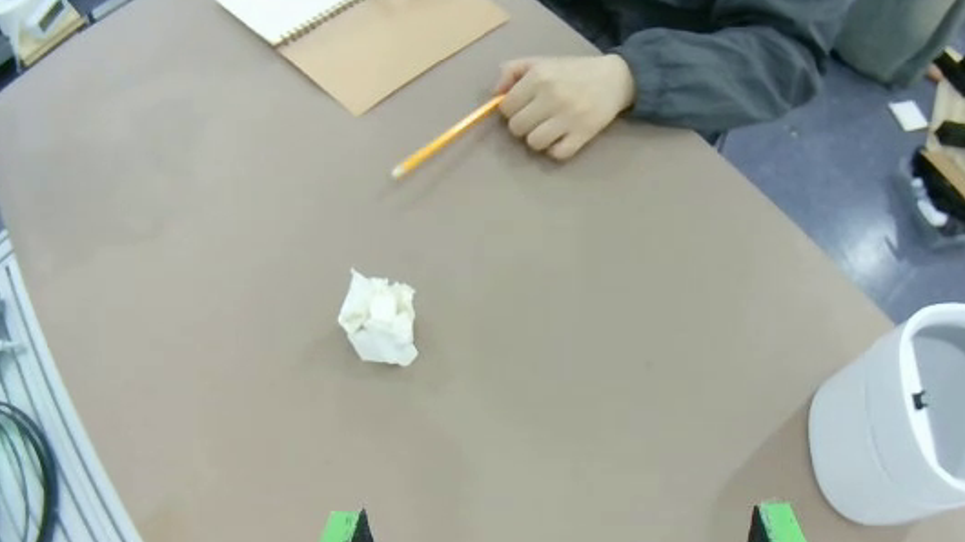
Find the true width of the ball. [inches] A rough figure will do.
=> It measures about 2 inches.
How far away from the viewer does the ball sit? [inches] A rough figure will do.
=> The camera is 18 inches from the ball.
